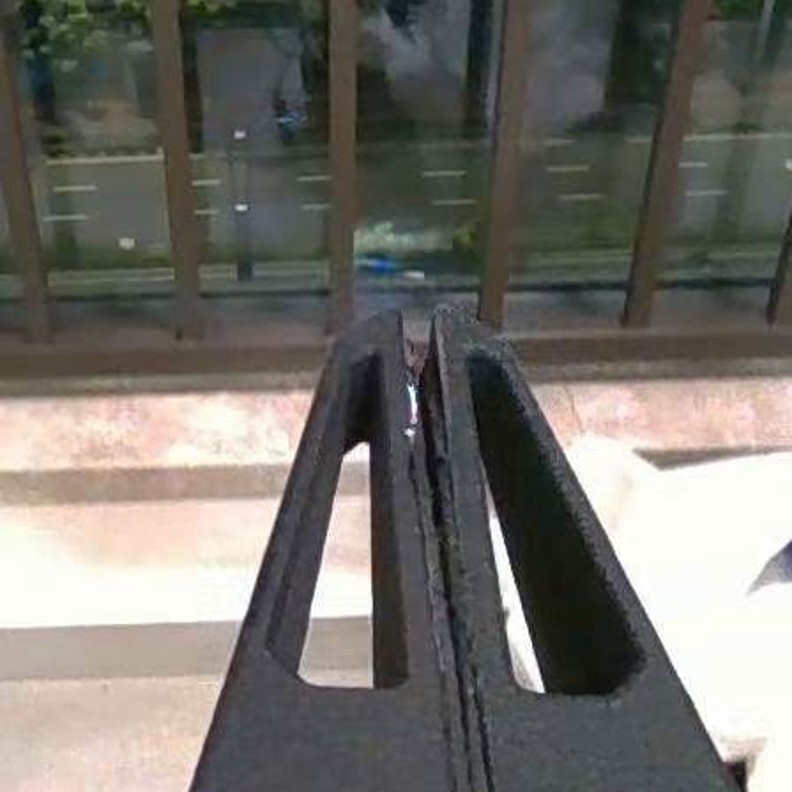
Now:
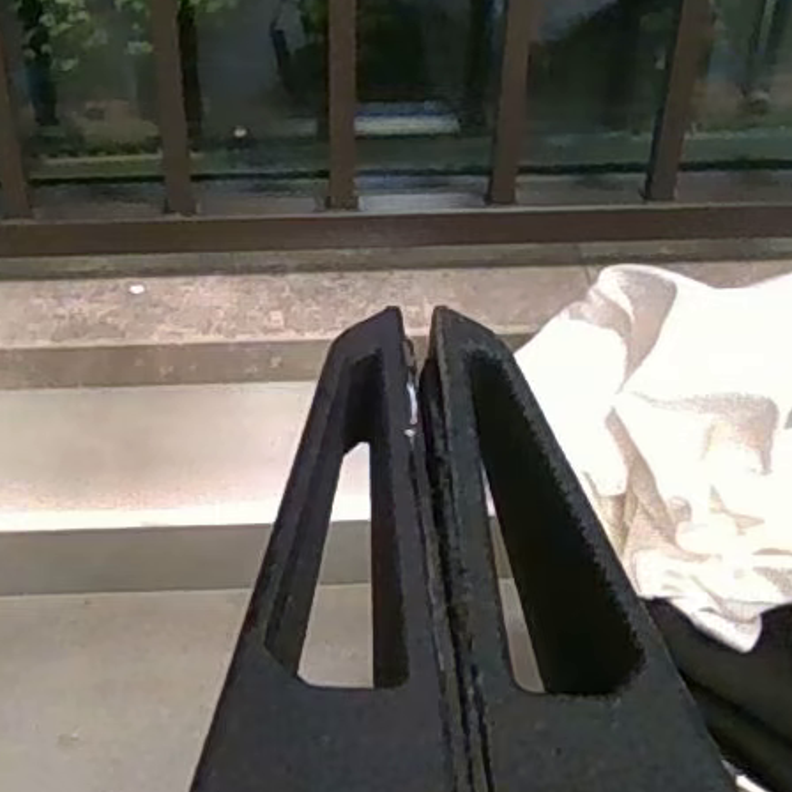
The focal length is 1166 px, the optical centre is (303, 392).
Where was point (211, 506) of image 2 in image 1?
[217, 604]
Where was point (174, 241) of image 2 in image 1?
[185, 363]
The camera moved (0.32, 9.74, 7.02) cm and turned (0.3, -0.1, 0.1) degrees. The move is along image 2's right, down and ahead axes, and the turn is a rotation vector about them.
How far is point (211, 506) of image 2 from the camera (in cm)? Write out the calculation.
In image 1: (217, 604)
Lens distortion: small
Without the rotation = (217, 604) rotated by (-0.3, 0.1, -0.1) degrees = (219, 610)
Parallax in y = 610 - 506 = 104 px
Pixels from centre = 610 - 392 = 218 px
Depth = (focal length * move down - pixels from centre * move ahead) / parallax = (1166 * 9.74 - 218 * 7.02) / 104 = (11356.84 - 1530.36) / 104 = 9826.48 / 104 = 94.5 cm
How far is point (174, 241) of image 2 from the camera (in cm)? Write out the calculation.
In image 1: (185, 363)
Lens distortion: small
Without the rotation = (185, 363) rotated by (-0.3, 0.1, -0.1) degrees = (187, 369)
Parallax in y = 369 - 241 = 128 px
Pixels from centre = 369 - 392 = -23 px
Depth = (focal length * move down - pixels from centre * move ahead) / parallax = (1166 * 9.74 - (-23) * 7.02) / 128 = (11356.84 - (-161.46)) / 128 = 11518.3 / 128 = 90.0 cm
